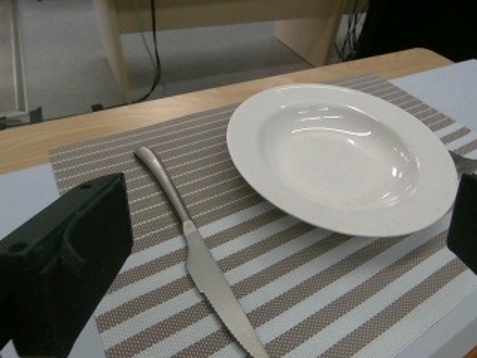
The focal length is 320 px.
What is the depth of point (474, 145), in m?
0.388
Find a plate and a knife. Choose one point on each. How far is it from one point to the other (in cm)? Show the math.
Plate: pixel (340, 152), depth ≈ 34.1 cm
Knife: pixel (196, 257), depth ≈ 24.1 cm
Offset in the image plane ≈ 15.9 cm
Depth offset = 34.1 − 24.1 = 10.0 cm
Straight-line distance = √(offset in the image plane² + depth offset²) = √(15.9² + 10.0²) = 18.8 cm
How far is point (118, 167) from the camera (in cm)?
30.4
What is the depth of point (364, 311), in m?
0.227
